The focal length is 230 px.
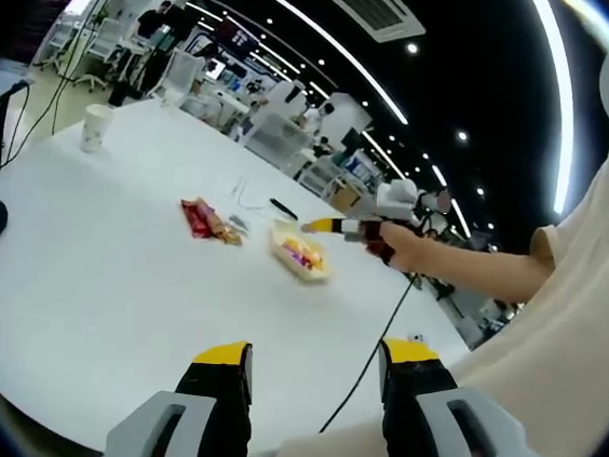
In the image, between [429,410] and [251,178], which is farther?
[251,178]

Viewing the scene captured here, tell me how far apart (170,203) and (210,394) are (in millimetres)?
419

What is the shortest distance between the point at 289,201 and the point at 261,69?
5.885m

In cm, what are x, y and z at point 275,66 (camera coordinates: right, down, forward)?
(-78.2, -426.6, 491.7)

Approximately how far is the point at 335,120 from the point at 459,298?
17.126 feet

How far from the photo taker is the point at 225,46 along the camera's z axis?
6.292ft

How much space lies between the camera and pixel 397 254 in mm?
377

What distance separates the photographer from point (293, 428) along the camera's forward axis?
0.694 feet

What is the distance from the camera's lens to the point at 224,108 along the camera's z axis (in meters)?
2.302

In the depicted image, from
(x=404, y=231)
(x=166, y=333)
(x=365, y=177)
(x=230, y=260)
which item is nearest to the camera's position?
(x=166, y=333)

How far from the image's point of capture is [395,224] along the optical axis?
14.99 inches

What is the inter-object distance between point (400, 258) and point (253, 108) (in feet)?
7.851

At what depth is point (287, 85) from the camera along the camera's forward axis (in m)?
2.060

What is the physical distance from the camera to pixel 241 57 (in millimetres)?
2139

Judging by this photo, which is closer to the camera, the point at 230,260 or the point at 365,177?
the point at 230,260

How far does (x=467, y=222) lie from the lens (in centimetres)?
488.6

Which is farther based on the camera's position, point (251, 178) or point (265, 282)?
point (251, 178)

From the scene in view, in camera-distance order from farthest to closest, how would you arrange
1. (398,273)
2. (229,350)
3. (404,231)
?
(398,273) → (404,231) → (229,350)

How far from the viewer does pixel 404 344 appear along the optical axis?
91mm

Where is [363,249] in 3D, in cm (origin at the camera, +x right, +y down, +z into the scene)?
(30.7, 10.6, 116.7)

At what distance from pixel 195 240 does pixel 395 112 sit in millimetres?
4653

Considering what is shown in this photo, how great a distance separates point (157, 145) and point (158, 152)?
46mm

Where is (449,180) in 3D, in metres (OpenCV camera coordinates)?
(3.419, -1.150, 4.561)
